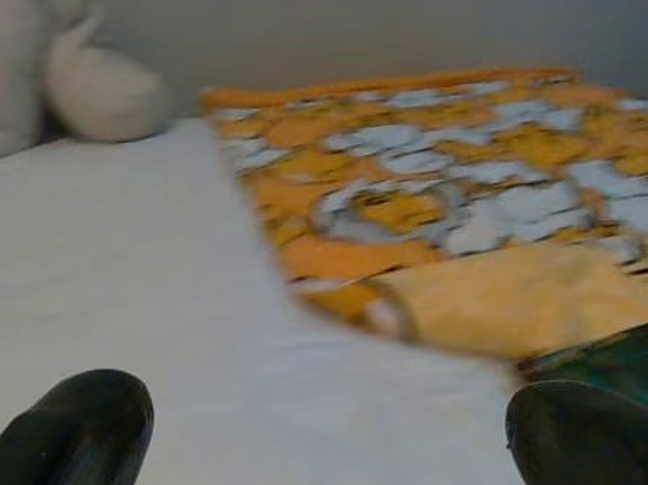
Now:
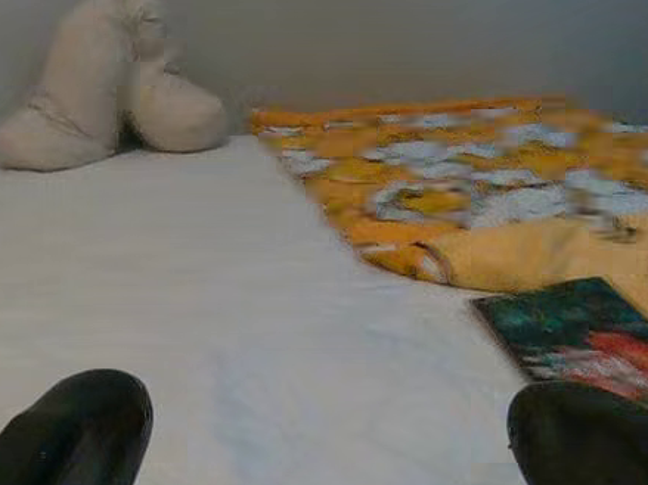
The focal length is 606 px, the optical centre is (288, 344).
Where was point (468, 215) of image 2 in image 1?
[444, 230]
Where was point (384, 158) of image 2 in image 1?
[349, 147]
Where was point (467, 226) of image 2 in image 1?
[441, 246]
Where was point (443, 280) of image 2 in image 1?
[404, 336]
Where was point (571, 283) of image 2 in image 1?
[582, 347]
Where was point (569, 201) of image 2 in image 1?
[577, 207]
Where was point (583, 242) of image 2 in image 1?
[600, 279]
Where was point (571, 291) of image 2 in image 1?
[582, 360]
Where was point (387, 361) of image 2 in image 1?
[308, 482]
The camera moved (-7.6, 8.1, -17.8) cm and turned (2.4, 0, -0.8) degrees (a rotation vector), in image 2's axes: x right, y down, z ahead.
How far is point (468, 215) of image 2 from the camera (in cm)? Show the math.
In image 1: (444, 230)
Lens distortion: small
Corrected for the turn = (444, 230) rotated by (-2.4, 0, 0.8) degrees = (444, 258)
Disparity in y = 258 − 215 = 43 px
Pixels from centre = 258 − 344 = -86 px
Depth = (focal length × move down − pixels from centre × move ahead) ÷ disparity = (606 × 8.1 − (-86) × (-17.8)) ÷ 43 = (4908.6 − 1530.8) ÷ 43 = 3377.8 ÷ 43 = 78.6 cm
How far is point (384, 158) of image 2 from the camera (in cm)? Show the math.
In image 1: (349, 147)
Lens distortion: small
Corrected for the turn = (349, 147) rotated by (-2.4, 0, 0.8) degrees = (351, 176)
Disparity in x = 351 − 384 = -33 px
Pixels from centre = 351 − 288 = 63 px
Depth = (focal length × move right − pixels from centre × move ahead) ÷ disparity = (606 × (-7.6) − 63 × (-17.8)) ÷ (-33) = (-4605.6 − (-1121.4)) ÷ (-33) = -3484.2 ÷ (-33) = 105.6 cm
